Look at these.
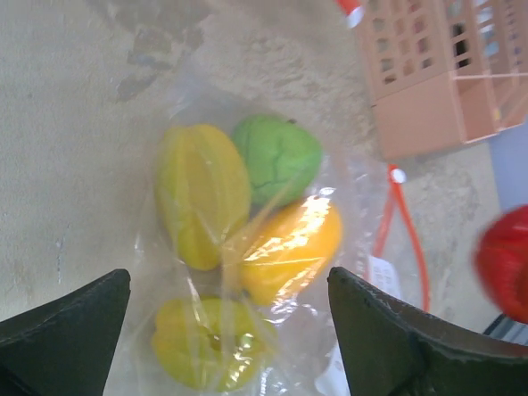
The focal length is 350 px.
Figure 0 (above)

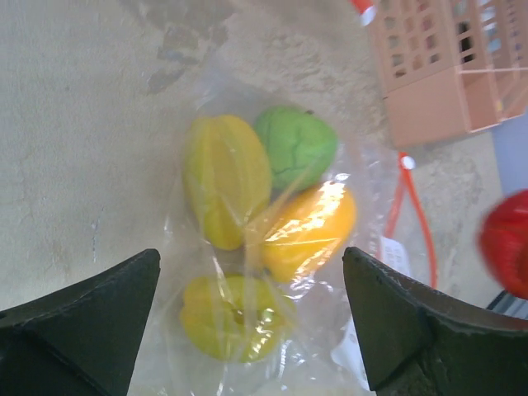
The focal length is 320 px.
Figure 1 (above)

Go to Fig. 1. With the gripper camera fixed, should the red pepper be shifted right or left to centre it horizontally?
Left.
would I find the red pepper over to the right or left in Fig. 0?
Right.
